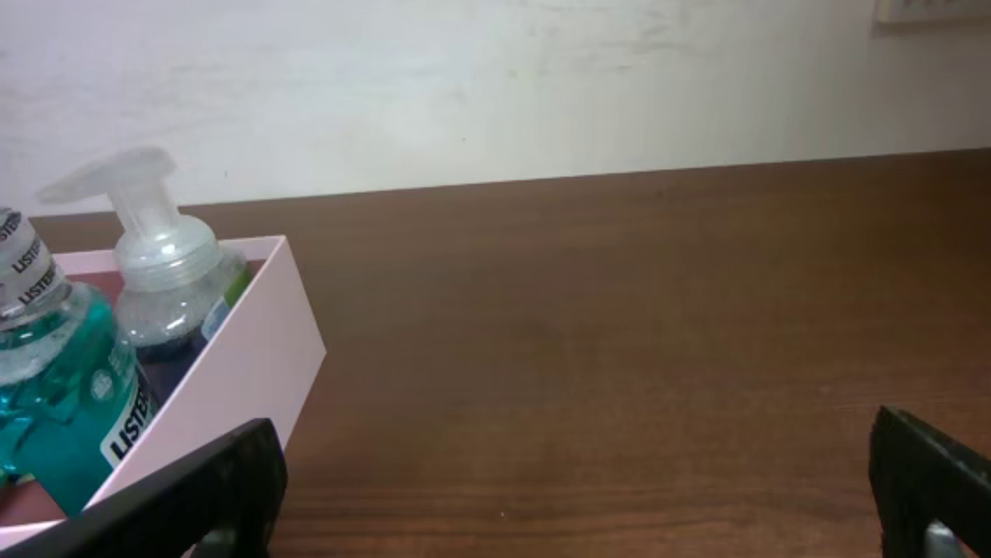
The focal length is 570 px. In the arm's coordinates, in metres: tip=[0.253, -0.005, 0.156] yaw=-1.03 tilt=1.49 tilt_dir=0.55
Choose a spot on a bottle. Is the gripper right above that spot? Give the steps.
Bottle: at (79, 408)
Where the gripper would land: below the picture
Error right in the picture ≈ -0.183 m
Error up in the picture ≈ 0.084 m
Picture right, in the arm's axes = (cos(yaw), sin(yaw)) = (cos(-1.03), sin(-1.03)) = (0.515, -0.857)
Picture up, in the arm's axes = (-sin(yaw), cos(yaw)) = (0.857, 0.515)
Move = error right × picture right + error up × picture up = -0.183 × (0.515, -0.857) + 0.084 × (0.857, 0.515) = (-0.022, 0.200) m
Target = tip + move = (0.253, -0.005) + (-0.022, 0.200) = (0.231, 0.195) m
Distance to move = √((-0.022)² + 0.200²) = 0.201 m
Lined up (within 0.02 m)? 0.201 ≥ 0.02, so no
